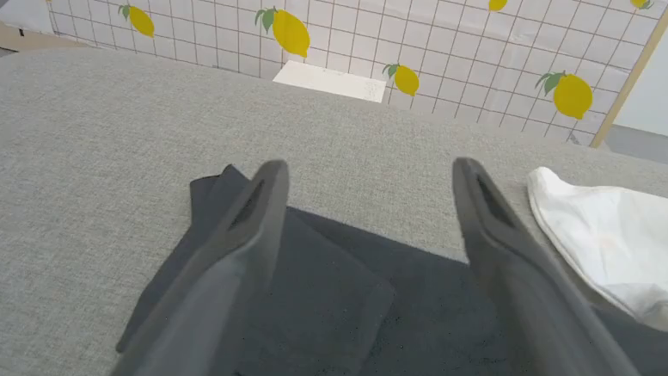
> What distance is there between pixel x=530, y=333 and pixel x=376, y=115? (in millimeters) Roughly is fine.
303
> Give me the depth of pixel x=530, y=333. (in millimeters) Roughly is fine.
80
> Say which is nearer to the lens: pixel x=315, y=268 or pixel x=573, y=231.
pixel x=315, y=268
> How far is pixel x=376, y=115 from me, looking through this camera? (in millimeters) Roughly is fine.
369
> Pixel x=523, y=48 is further than pixel x=133, y=309 by how much? (in millimeters) Roughly is fine.
593
> From where this photo was taken, how far away is pixel x=263, y=83? (in millimeters) Roughly is fine.
394
